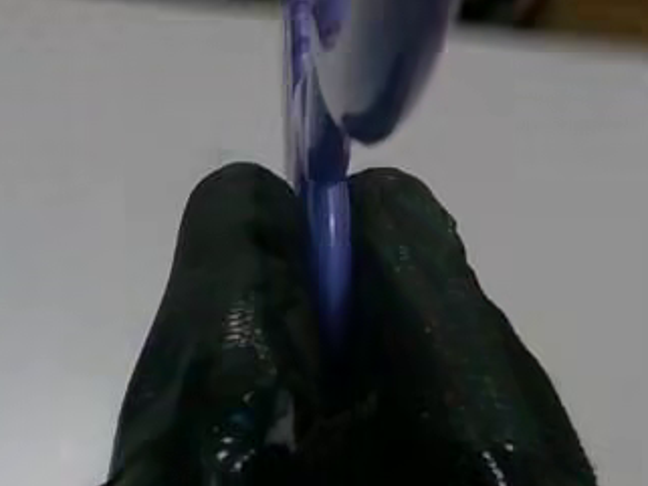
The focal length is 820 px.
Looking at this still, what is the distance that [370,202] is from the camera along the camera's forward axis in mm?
83

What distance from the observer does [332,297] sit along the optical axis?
7.8 centimetres

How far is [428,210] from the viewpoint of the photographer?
8.4 cm

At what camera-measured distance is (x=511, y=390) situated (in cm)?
6.6

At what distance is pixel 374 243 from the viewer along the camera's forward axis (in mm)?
79

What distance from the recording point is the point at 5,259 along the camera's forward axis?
34.8cm

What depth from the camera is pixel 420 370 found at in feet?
0.22
